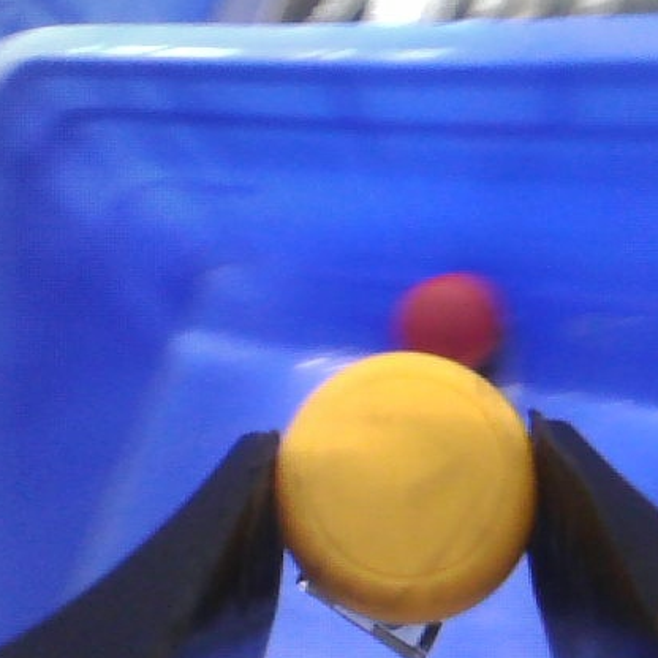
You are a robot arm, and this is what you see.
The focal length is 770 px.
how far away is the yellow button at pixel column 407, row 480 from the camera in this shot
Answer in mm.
104
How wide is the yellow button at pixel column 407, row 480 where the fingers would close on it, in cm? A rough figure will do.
3
